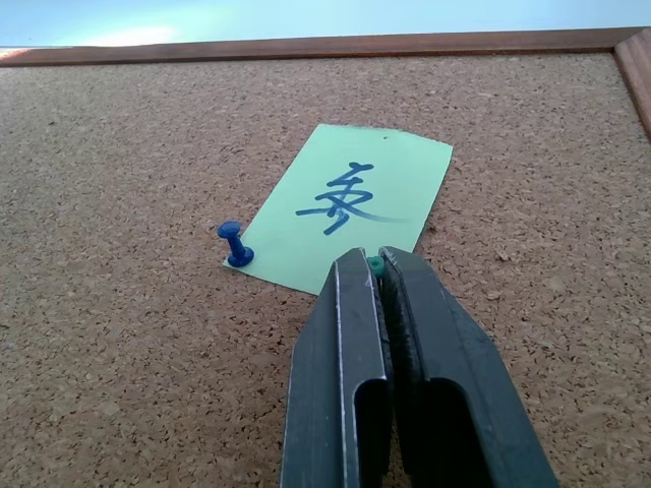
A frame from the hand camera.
the spot at <589, 37> depth value	171 mm
the spot at <62, 313> depth value	117 mm
the spot at <485, 249> depth value	112 mm
the spot at <587, 54> depth value	169 mm
